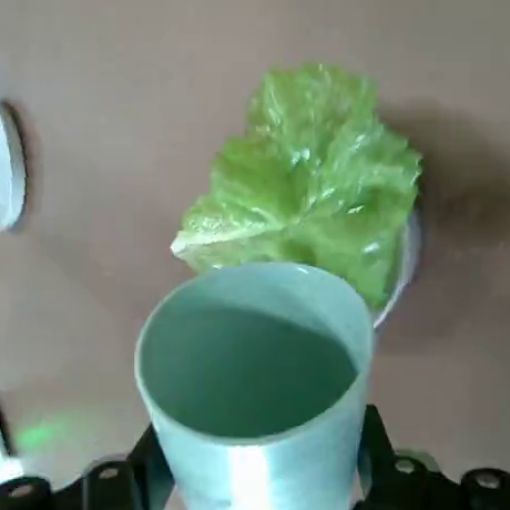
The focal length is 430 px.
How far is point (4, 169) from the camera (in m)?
0.574
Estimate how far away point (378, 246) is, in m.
0.203
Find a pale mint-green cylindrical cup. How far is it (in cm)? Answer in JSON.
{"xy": [255, 352], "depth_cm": 15.4}
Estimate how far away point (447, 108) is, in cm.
22.6
